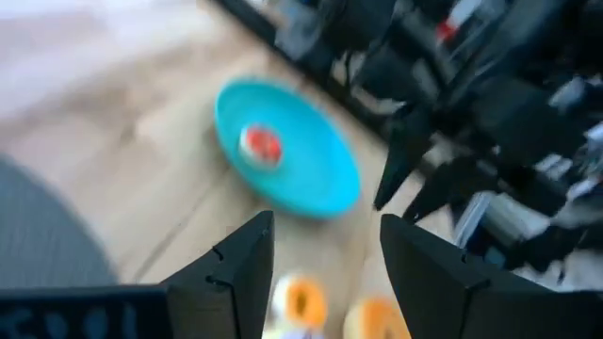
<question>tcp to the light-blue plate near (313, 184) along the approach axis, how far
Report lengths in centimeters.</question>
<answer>25.0 centimeters.</answer>
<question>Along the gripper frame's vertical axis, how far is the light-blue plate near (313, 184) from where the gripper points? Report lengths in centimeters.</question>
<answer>8.3 centimeters down.</answer>
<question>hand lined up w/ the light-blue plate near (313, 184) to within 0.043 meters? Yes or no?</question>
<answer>No.</answer>
